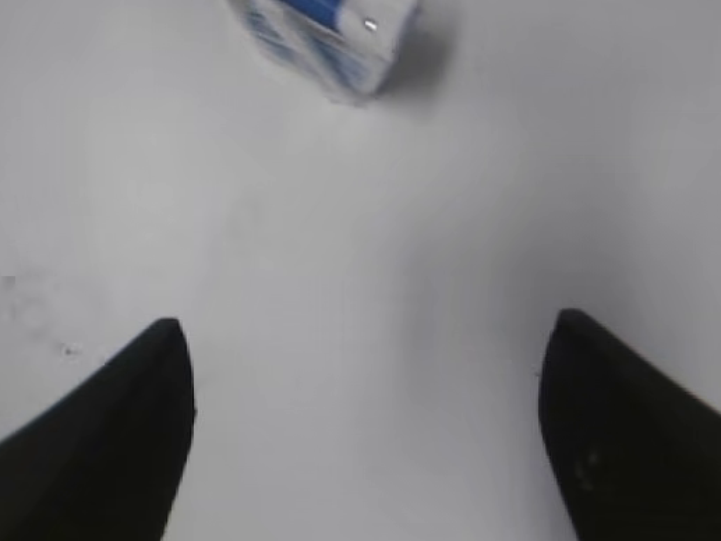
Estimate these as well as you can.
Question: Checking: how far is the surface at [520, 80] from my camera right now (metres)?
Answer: Approx. 0.335 metres.

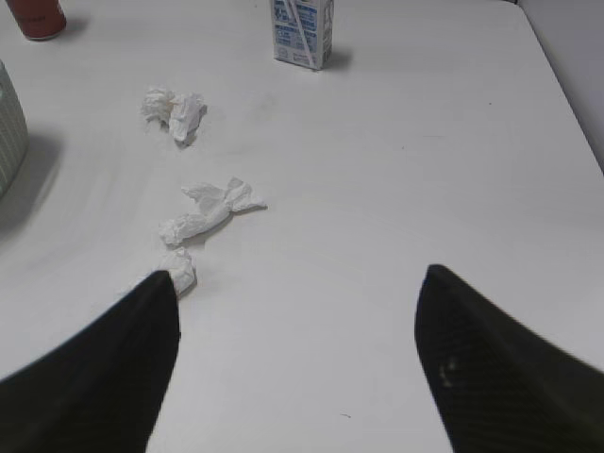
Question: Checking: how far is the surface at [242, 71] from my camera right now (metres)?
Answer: Approx. 0.562 metres.

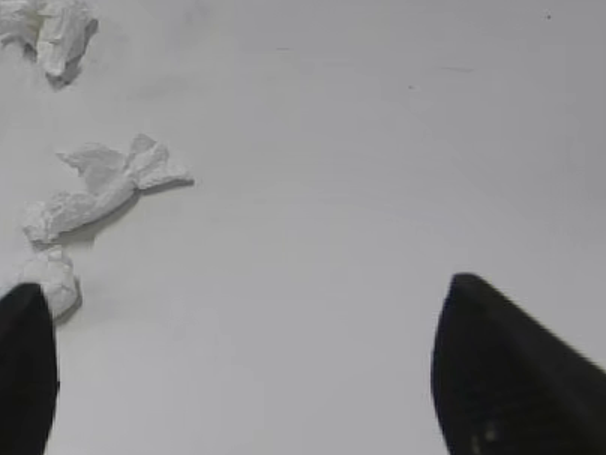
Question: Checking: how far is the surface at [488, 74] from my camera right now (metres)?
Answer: Approx. 0.488 metres.

